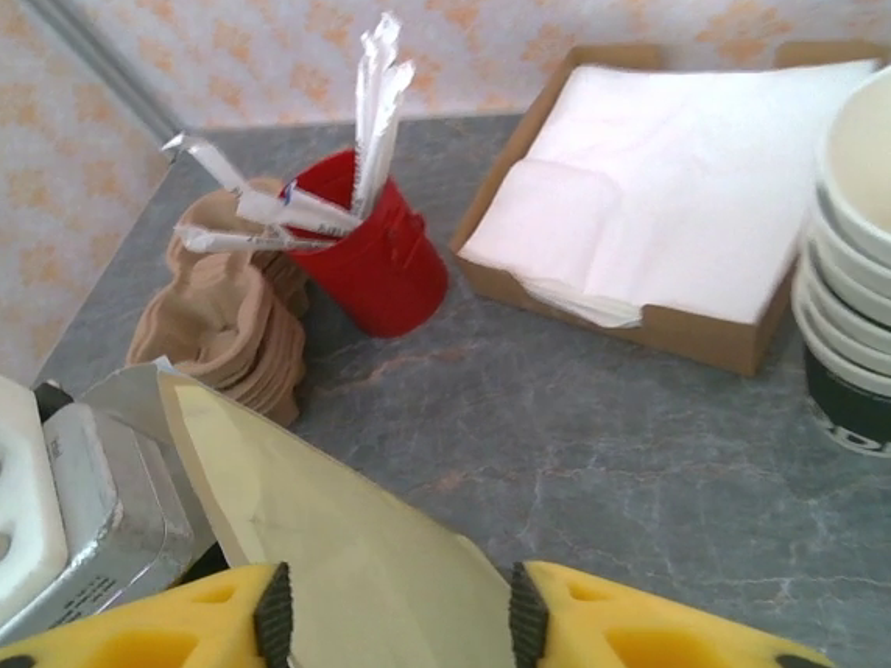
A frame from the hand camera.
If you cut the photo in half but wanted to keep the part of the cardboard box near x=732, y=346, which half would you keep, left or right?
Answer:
right
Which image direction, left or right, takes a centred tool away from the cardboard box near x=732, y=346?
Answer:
left
